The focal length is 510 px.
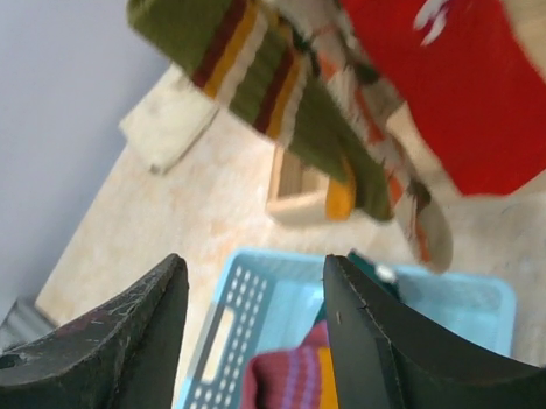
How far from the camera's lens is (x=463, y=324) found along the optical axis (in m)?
0.47

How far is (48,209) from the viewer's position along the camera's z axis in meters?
0.91

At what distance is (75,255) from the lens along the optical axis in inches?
34.26

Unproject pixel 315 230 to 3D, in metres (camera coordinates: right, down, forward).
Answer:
(0.052, 0.031, 0.616)

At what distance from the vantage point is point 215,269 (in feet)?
2.23

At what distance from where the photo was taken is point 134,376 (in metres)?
0.09

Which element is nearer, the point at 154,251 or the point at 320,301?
the point at 320,301

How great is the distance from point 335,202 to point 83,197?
28.59 inches

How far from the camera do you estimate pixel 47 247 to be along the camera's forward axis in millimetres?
926

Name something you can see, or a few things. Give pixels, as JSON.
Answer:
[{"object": "green sock", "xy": [243, 50]}]

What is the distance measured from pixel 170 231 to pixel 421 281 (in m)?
0.43

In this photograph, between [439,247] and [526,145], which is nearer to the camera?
[526,145]

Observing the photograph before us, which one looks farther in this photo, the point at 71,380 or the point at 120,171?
the point at 120,171

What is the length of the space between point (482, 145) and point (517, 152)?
32 mm

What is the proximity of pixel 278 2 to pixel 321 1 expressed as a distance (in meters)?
0.02

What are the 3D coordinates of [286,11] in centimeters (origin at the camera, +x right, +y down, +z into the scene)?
(0.5, -7.1, 18.3)

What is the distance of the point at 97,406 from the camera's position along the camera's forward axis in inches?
2.70

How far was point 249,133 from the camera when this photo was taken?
76.1 centimetres
